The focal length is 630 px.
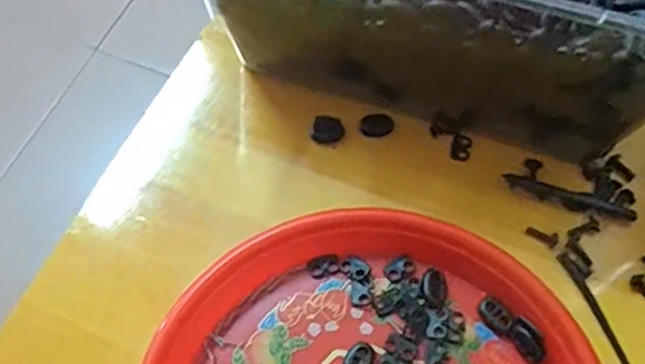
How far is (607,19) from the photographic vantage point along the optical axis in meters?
0.270

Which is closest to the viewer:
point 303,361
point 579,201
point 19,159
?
point 303,361

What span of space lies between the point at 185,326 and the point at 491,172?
207 millimetres

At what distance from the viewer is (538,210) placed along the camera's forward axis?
38.1cm

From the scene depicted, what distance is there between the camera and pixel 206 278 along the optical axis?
343mm

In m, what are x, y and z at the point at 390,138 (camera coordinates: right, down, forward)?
(0.044, -0.029, 0.413)

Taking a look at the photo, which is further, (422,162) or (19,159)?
(19,159)

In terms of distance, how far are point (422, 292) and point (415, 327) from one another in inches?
0.81

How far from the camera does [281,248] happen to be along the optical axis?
356 millimetres

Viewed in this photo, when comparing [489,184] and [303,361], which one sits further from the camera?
[489,184]

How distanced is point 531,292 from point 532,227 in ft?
0.160

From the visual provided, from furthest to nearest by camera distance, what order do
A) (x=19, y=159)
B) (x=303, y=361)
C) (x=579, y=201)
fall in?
(x=19, y=159) > (x=579, y=201) > (x=303, y=361)

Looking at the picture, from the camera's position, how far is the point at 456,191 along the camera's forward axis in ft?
1.302

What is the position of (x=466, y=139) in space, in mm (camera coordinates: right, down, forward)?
(93, -28, 408)

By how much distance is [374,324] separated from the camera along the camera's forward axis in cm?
35.2

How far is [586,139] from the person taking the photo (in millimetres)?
393

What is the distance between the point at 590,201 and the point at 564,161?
0.031 m

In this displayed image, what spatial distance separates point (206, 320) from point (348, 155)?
14.1 cm

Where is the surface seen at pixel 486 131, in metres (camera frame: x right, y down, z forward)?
(0.106, -0.033, 0.410)

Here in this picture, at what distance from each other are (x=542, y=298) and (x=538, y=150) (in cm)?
10.6

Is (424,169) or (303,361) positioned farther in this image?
(424,169)

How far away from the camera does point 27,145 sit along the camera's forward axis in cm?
101.7

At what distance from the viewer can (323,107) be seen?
1.357ft
